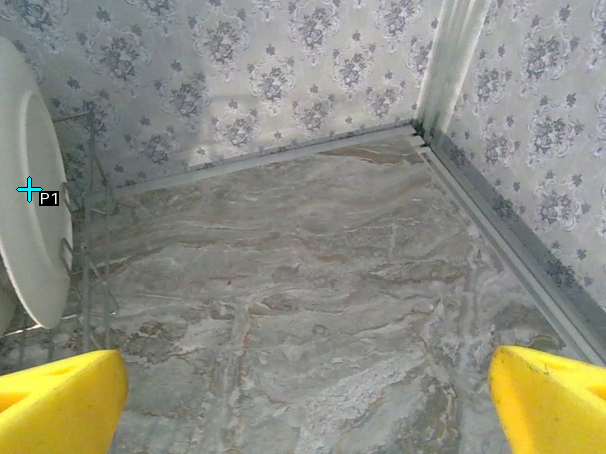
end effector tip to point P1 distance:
10.6 inches.
